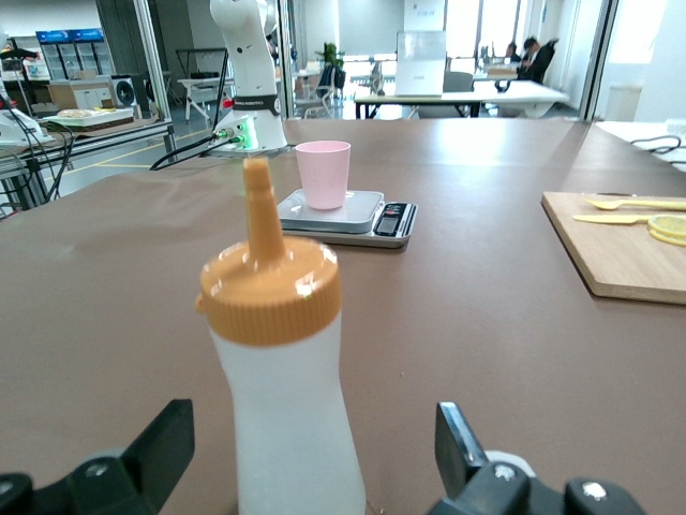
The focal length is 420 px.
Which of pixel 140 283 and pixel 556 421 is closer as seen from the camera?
pixel 556 421

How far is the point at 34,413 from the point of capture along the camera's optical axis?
302 millimetres

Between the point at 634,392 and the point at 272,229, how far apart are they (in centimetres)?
30.8

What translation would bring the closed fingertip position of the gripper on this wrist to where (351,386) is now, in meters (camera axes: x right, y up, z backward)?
(0.015, -0.038, -0.155)

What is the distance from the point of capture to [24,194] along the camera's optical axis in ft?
4.43

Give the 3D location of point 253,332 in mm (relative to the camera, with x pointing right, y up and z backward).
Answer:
(-31, -24, -140)

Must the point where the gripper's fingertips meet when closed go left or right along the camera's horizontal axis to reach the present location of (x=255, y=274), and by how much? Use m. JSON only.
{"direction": "left", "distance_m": 0.021}

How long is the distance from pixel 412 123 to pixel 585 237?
3.813ft

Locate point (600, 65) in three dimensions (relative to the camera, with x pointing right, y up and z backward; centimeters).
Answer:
(88.3, 67.0, -142.2)

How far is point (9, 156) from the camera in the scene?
1279 millimetres

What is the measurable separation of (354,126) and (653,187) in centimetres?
102.5

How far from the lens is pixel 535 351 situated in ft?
1.15

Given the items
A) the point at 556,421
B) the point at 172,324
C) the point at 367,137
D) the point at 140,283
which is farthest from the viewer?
the point at 367,137

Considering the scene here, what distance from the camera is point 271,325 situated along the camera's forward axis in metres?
0.14

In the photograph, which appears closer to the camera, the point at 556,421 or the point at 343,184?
the point at 556,421

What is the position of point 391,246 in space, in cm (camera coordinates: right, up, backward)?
(6.0, 1.7, -54.5)

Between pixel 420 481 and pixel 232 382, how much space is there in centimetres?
15.0

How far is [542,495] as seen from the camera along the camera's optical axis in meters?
0.10

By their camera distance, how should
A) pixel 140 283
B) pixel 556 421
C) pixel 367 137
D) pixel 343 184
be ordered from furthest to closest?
pixel 367 137
pixel 343 184
pixel 140 283
pixel 556 421

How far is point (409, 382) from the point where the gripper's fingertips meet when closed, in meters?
0.17

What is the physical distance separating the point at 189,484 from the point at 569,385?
0.905 feet

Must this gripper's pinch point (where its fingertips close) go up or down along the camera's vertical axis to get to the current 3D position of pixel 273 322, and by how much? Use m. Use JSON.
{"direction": "up", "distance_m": 0.039}

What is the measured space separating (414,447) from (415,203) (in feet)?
1.67

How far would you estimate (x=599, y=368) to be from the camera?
1.083ft

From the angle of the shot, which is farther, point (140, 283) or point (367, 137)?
point (367, 137)

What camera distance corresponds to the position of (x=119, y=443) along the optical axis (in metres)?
0.28

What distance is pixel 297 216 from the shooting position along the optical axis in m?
0.57
